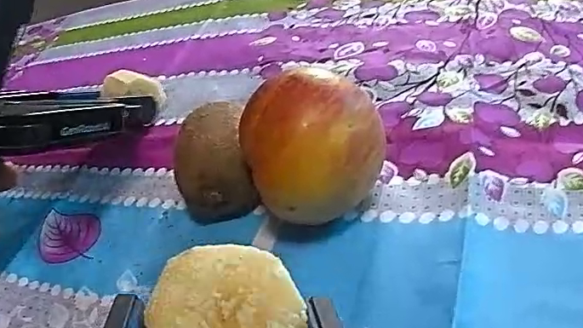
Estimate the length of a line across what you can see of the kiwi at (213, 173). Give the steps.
True size ≈ 5.9 cm
Edge pixels: (201, 106), (222, 220)
Size in pixels = √((222 - 201)² + (220 - 106)²) = 116 px
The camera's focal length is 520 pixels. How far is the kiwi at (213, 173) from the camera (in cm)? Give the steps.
Distance from the camera = focal length × true size / size in pixels = 520 × 5.9 / 116 = 26.4 cm
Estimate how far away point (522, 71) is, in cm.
27.1
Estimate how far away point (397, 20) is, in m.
0.36
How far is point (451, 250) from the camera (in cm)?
19.9
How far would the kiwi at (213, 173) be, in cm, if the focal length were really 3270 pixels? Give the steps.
Distance from the camera = focal length × true size / size in pixels = 3270 × 5.9 / 116 = 166.3 cm
